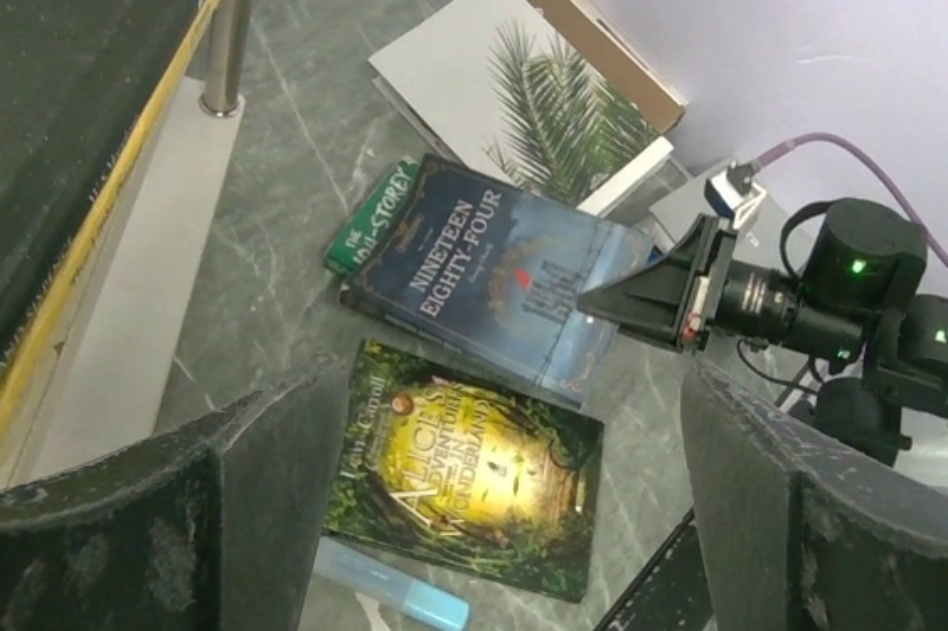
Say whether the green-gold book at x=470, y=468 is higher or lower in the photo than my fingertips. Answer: In the photo, the green-gold book at x=470, y=468 appears lower than the fingertips.
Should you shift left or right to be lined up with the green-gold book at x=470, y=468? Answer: That's left.
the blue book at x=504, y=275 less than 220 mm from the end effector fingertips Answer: No
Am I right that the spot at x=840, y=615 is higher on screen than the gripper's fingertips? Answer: No.
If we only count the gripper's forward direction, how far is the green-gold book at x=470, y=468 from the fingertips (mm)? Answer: Something like 161 mm.
